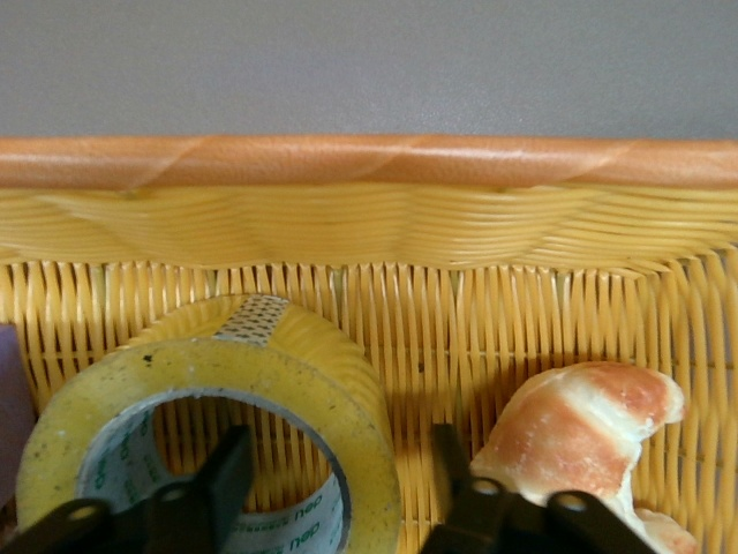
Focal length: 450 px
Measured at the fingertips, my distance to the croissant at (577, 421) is 8.1 cm.
